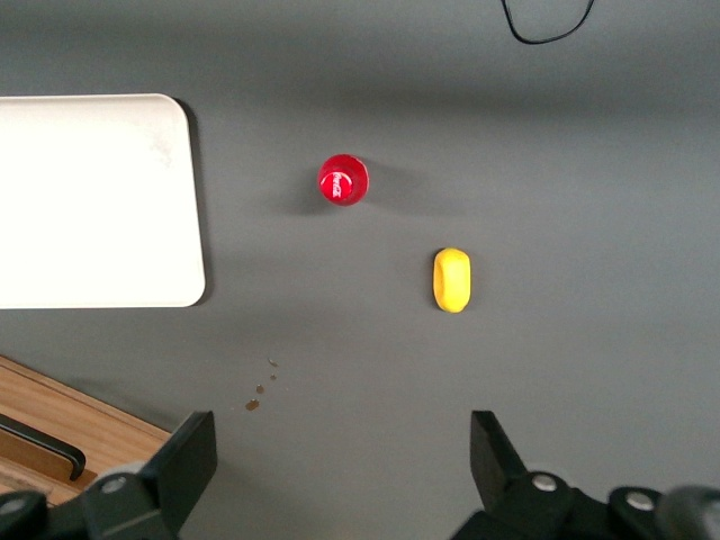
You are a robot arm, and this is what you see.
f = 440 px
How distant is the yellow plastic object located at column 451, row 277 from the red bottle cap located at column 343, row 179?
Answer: 21.8cm
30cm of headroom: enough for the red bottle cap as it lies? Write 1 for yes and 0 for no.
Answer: 1
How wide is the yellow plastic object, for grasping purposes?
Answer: 4.5cm
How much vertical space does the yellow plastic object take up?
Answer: 4.5cm
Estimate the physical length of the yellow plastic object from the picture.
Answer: 8.0cm
